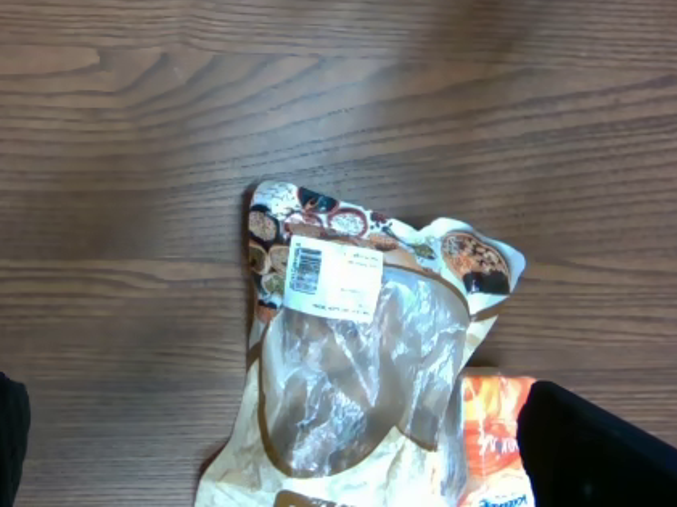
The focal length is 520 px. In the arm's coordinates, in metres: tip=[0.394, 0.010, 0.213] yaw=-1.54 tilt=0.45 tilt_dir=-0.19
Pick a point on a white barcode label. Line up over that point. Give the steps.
White barcode label: pixel (333, 276)
Where the gripper would land: (230, 270)
Error right in the image ≈ 0.052 m
Error up in the image ≈ 0.002 m
Image right, in the arm's axes = (cos(yaw), sin(yaw)) = (cos(-1.54), sin(-1.54)) = (0.031, -1.000)
Image up, in the arm's axes = (-sin(yaw), cos(yaw)) = (1.000, 0.031)
Move = error right × image right + error up × image up = 0.052 × (0.031, -1.000) + 0.002 × (1.000, 0.031) = (0.004, -0.052) m
New position = tip + move = (0.394, 0.010) + (0.004, -0.052) = (0.398, -0.042) m
Length of the move = √(0.004² + (-0.052)²) = 0.052 m
Lined up before moving (within 0.02 m)? 0.052 ≥ 0.02, so no
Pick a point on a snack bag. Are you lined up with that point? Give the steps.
Snack bag: pixel (375, 288)
Where the gripper would land: (230, 270)
Error right in the image ≈ 0.074 m
Error up in the image ≈ -0.004 m
Image right, in the arm's axes = (cos(yaw), sin(yaw)) = (cos(-1.54), sin(-1.54)) = (0.031, -1.000)
Image up, in the arm's axes = (-sin(yaw), cos(yaw)) = (1.000, 0.031)
Move = error right × image right + error up × image up = 0.074 × (0.031, -1.000) + (-0.004) × (1.000, 0.031) = (-0.002, -0.074) m
New position = tip + move = (0.394, 0.010) + (-0.002, -0.074) = (0.392, -0.064) m
Length of the move = √((-0.002)² + (-0.074)²) = 0.074 m
Lined up (within 0.02 m)? 0.074 ≥ 0.02, so no
